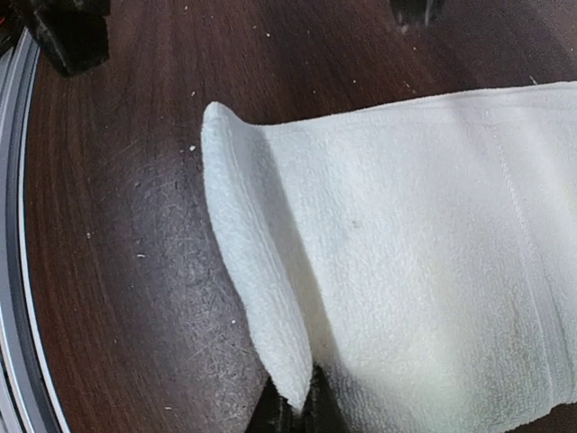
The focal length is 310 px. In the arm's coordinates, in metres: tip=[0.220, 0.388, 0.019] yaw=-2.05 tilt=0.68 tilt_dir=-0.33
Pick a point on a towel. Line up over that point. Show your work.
Towel: pixel (398, 238)
Where the gripper would land: (300, 373)
Error right in the image ≈ 0.035 m
Error up in the image ≈ 0.046 m
Image right, in the arm's axes = (cos(yaw), sin(yaw)) = (cos(-2.05), sin(-2.05)) = (-0.461, -0.887)
Image up, in the arm's axes = (-sin(yaw), cos(yaw)) = (0.887, -0.461)
Move = error right × image right + error up × image up = 0.035 × (-0.461, -0.887) + 0.046 × (0.887, -0.461) = (0.025, -0.052) m
Goal = tip + move = (0.220, 0.388) + (0.025, -0.052) = (0.245, 0.336) m
Length of the move = √(0.025² + (-0.052)²) = 0.058 m
Lined up before the move (within 0.02 m)? 0.058 ≥ 0.02, so no
